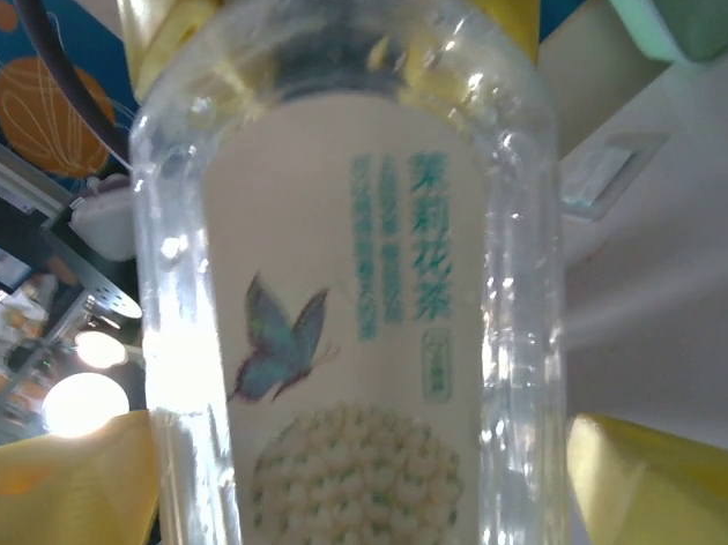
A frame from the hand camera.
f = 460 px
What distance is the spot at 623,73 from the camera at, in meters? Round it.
0.65
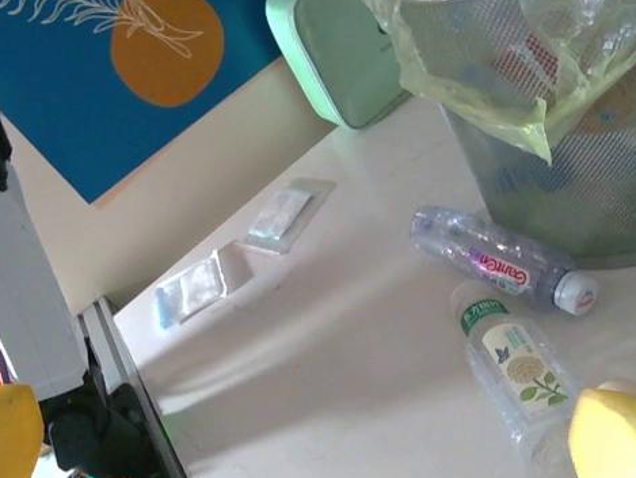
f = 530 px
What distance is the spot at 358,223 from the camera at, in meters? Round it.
0.65
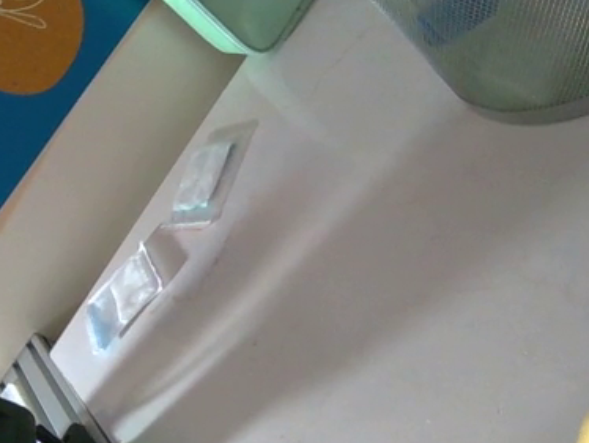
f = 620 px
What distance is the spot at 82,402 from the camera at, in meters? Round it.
0.63
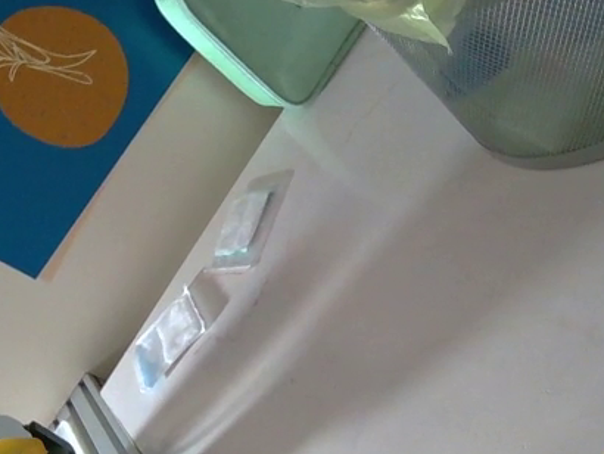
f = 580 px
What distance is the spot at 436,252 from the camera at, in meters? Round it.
0.46
